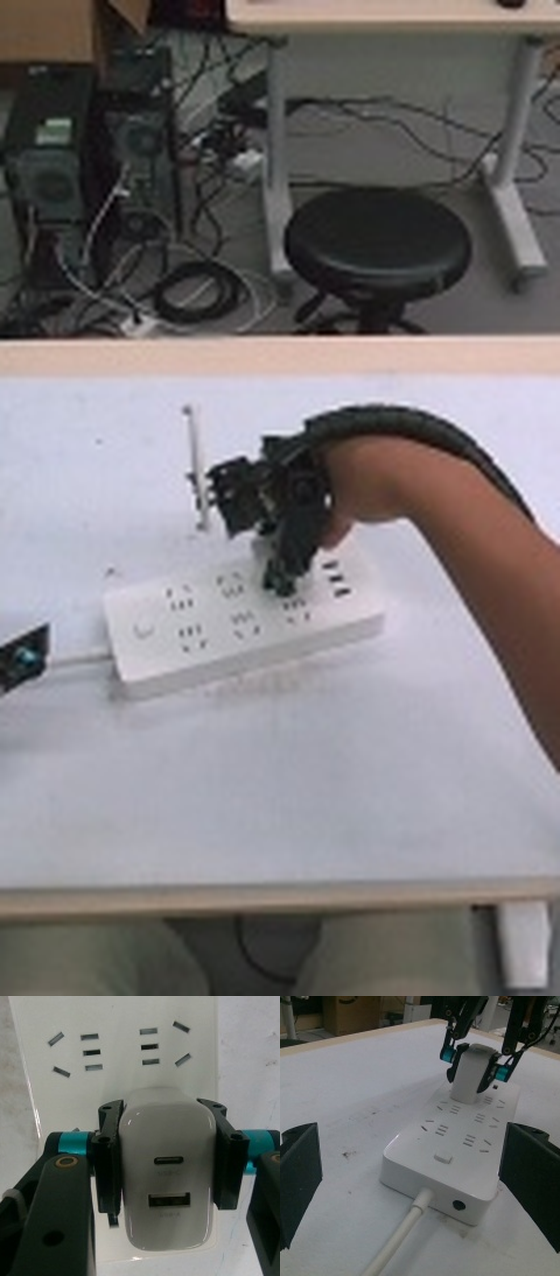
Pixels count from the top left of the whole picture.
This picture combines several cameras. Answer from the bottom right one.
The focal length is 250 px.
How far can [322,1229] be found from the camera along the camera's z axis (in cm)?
16.3

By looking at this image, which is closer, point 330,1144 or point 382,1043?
point 330,1144

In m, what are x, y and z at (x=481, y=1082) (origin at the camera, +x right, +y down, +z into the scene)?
(0.060, -0.054, 0.264)

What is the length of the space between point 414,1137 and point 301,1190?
0.14 metres

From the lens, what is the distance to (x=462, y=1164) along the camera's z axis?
195 mm

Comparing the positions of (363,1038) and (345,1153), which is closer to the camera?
(345,1153)

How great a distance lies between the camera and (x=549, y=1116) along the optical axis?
1.151 feet

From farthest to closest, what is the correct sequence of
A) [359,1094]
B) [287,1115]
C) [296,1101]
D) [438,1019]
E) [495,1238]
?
1. [438,1019]
2. [359,1094]
3. [296,1101]
4. [287,1115]
5. [495,1238]

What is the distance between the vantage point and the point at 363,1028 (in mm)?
3142

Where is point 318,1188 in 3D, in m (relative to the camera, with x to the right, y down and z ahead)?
(-0.079, 0.041, 0.190)

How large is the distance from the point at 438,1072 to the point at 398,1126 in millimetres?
175

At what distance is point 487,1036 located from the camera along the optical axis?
2.188ft

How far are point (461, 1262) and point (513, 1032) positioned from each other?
7.96 inches

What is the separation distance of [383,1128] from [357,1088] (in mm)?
92

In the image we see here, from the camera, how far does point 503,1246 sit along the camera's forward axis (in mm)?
179

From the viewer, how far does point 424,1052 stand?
483 millimetres

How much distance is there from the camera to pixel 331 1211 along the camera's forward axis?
17.6 cm
